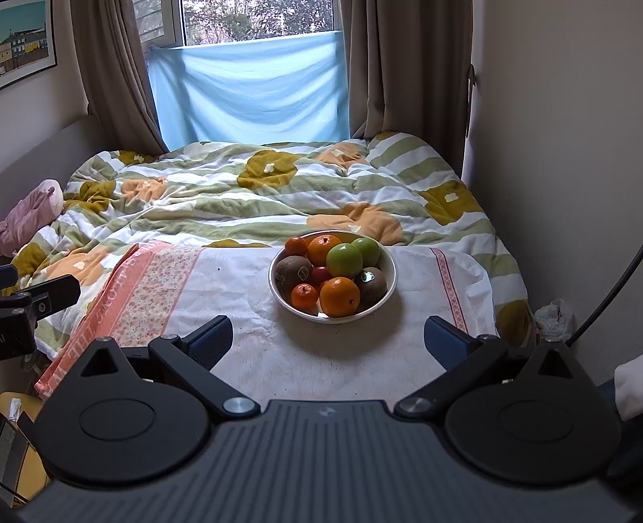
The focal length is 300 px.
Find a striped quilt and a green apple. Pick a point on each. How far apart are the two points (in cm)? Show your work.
Striped quilt: at (389, 188), depth ≈ 100.9 cm
Green apple: at (342, 258), depth ≈ 44.3 cm
Difference across the image ≈ 29.6 cm
Depth difference = 100.9 - 44.3 = 56.6 cm
Straight-line distance = √(difference across the image² + depth difference²) = √(29.6² + 56.6²) = 63.9 cm
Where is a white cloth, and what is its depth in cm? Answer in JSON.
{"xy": [286, 356], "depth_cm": 39.0}
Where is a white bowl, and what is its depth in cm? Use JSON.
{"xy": [387, 264], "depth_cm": 48.7}
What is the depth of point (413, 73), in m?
1.168
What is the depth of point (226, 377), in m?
0.363
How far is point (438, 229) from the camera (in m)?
0.876
